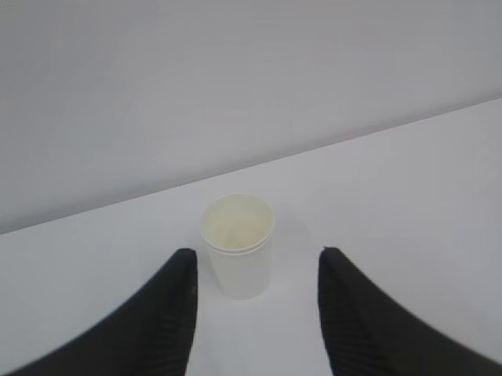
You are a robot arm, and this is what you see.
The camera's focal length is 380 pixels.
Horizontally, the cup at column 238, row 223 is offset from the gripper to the left.
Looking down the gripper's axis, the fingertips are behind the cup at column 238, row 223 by 236 millimeters.
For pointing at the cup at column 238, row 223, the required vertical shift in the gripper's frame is down.
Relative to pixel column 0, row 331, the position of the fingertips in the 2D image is higher.
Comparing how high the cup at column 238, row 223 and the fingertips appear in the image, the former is higher.
